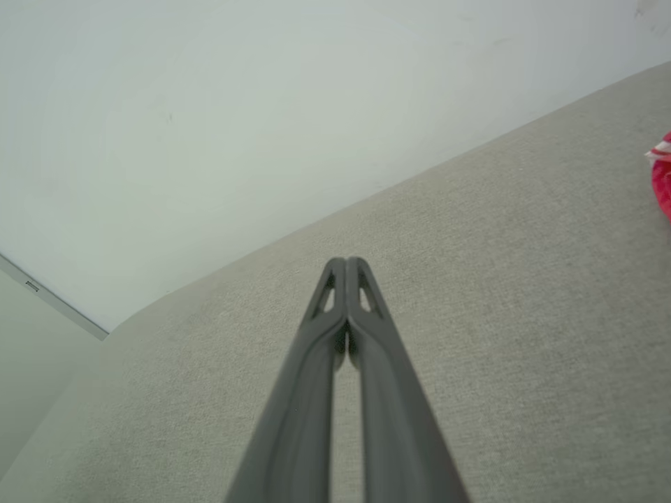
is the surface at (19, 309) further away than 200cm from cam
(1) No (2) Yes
1
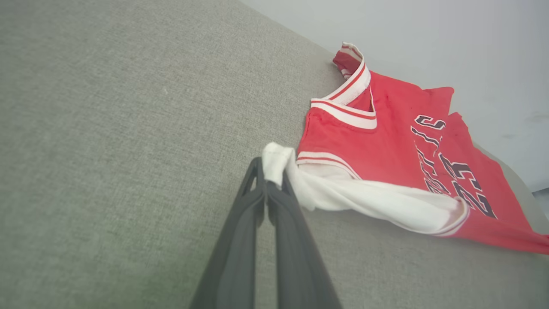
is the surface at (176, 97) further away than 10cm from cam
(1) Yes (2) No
1
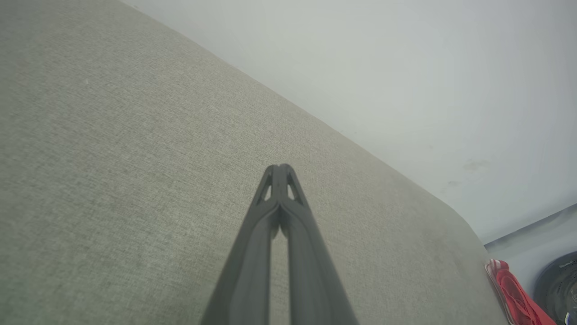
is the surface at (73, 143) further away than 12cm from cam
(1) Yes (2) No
1
